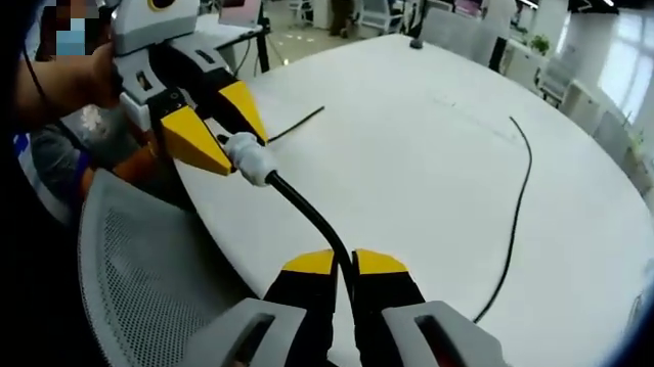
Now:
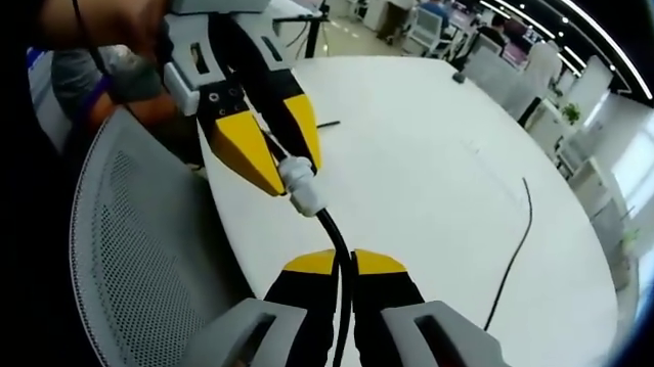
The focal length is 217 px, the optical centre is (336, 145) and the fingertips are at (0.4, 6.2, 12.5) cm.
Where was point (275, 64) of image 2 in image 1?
[209, 67]
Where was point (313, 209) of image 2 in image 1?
[261, 174]
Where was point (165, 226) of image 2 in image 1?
[168, 265]
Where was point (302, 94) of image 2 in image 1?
[237, 82]
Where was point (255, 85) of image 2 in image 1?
[194, 87]
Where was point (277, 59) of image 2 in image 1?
[210, 62]
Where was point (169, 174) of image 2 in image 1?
[162, 218]
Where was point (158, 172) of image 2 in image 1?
[150, 218]
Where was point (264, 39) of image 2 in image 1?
[198, 52]
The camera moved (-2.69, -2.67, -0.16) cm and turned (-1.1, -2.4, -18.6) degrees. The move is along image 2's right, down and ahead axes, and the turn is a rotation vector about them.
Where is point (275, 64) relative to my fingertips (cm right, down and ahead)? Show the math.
Match in image 1: (209, 67)
Lens distortion: too large to triangulate
Depth by eye ≈ 13.3 cm
Right of the camera ≈ -4.1 cm
Down from the camera ≈ -5.4 cm
Offset = (right, down, depth) - fingertips = (-4.1, -5.4, 13.3) - (0.4, 6.2, 12.5) = (-4.5, -11.6, 0.8) cm
Between the fingers? no
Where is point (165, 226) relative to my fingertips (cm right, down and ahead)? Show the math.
Match in image 1: (168, 265)
Lens distortion: too large to triangulate
Depth by eye ≈ 18.3 cm
Right of the camera ≈ -20.3 cm
Down from the camera ≈ 9.6 cm
Offset = (right, down, depth) - fingertips = (-20.3, 9.6, 18.3) - (0.4, 6.2, 12.5) = (-20.7, 3.4, 5.8) cm
Between the fingers? no
